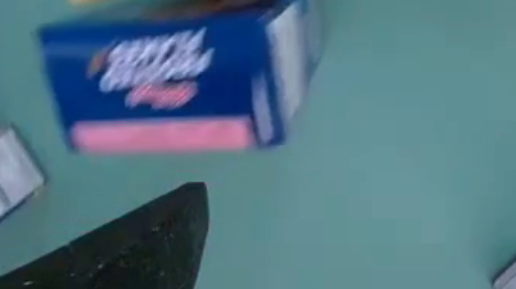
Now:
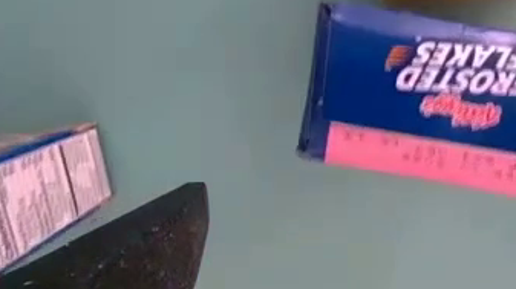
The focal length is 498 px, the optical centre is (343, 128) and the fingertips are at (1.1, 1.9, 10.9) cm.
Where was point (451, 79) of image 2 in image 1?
[146, 72]
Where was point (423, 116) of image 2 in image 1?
[129, 109]
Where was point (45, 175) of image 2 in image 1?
out of view
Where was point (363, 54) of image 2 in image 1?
[72, 70]
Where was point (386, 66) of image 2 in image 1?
[88, 76]
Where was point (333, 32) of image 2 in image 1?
[49, 58]
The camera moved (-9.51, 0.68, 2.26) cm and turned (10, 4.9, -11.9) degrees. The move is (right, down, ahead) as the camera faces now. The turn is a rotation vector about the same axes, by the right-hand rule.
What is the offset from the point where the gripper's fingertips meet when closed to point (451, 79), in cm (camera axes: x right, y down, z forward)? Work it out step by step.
Match in image 1: (146, 72)
Lens distortion: small
Without the rotation = (146, 72) rotated by (-10, -4.9, 11.9) degrees = (105, 113)
Parallax in x = 105 - 451 = -346 px
Pixels from centre = 105 - 343 = -238 px
Depth = (focal length × move right - pixels from centre × move ahead) / parallax = (498 × (-9.51) - (-238) × 2.26) / (-346) = (-4735.98 - (-537.88)) / (-346) = -4198.1 / (-346) = 12.1 cm
Right of the camera = (x - centre x) × depth / focal length = (451 - 343) × 12.1 / 498 = 2.6 cm
Down from the camera = (y - centre y) × depth / focal length = (79 - 128) × 12.1 / 498 = -1.2 cm
Offset = (right, down, depth) - fingertips = (2.6, -1.2, 12.1) - (1.1, 1.9, 10.9) = (1.5, -3.1, 1.2) cm
Would the fingertips close on that exact spot? no
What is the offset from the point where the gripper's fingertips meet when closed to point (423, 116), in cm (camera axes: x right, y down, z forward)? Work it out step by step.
Match in image 1: (129, 109)
Lens distortion: small
Without the rotation = (129, 109) rotated by (-10, -4.9, 11.9) degrees = (76, 146)
Parallax in x = 76 - 423 = -347 px
Pixels from centre = 76 - 343 = -267 px
Depth = (focal length × move right - pixels from centre × move ahead) / parallax = (498 × (-9.51) - (-267) × 2.26) / (-347) = (-4735.98 - (-603.42)) / (-347) = -4132.56 / (-347) = 11.9 cm
Right of the camera = (x - centre x) × depth / focal length = (423 - 343) × 11.9 / 498 = 1.9 cm
Down from the camera = (y - centre y) × depth / focal length = (116 - 128) × 11.9 / 498 = -0.3 cm
Offset = (right, down, depth) - fingertips = (1.9, -0.3, 11.9) - (1.1, 1.9, 10.9) = (0.8, -2.2, 1.0) cm
Would the fingertips close on that exact spot? no
